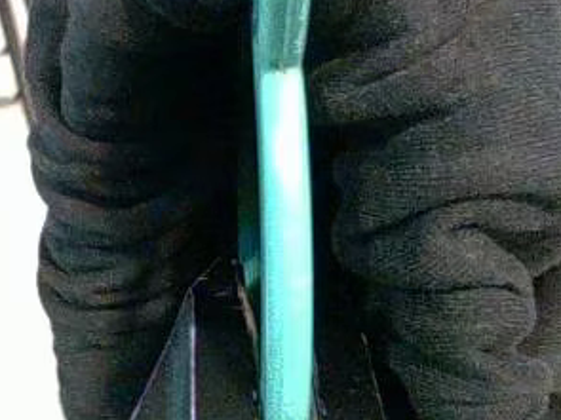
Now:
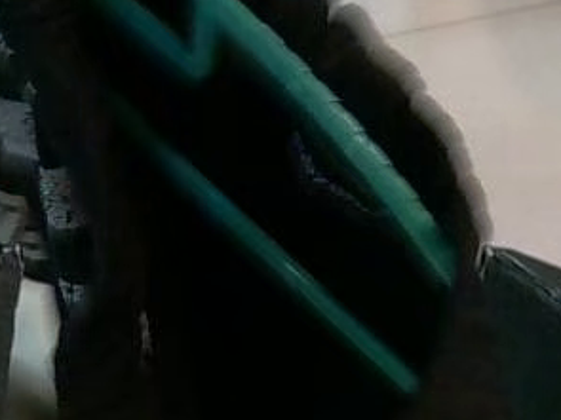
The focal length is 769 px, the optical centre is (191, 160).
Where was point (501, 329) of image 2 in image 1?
on the gripper
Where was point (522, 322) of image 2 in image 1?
on the gripper
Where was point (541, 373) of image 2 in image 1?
on the gripper
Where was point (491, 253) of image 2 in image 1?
on the gripper
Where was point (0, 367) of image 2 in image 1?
on the gripper
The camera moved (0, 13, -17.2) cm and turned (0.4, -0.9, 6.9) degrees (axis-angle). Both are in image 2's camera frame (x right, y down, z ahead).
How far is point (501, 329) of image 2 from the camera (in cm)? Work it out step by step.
In image 1: it moves with the camera, so can't triangulate
Estimated depth: about 10.5 cm
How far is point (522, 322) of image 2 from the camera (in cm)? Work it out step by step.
In image 1: it moves with the camera, so can't triangulate
Estimated depth: about 9.7 cm
